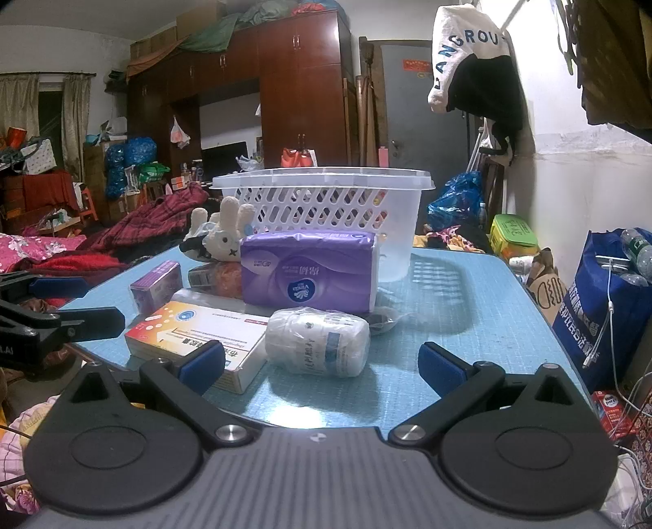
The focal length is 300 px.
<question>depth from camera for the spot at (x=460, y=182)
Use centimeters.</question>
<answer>162.7 cm</answer>
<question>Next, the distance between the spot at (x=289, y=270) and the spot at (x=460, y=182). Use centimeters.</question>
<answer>169.8 cm</answer>
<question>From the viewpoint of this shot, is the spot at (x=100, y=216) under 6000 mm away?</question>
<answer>Yes</answer>
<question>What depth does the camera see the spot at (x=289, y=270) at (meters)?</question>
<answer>0.260 m</answer>
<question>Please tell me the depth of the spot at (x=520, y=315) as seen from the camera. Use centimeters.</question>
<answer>27.1 cm</answer>
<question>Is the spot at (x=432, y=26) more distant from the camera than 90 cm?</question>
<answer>Yes</answer>
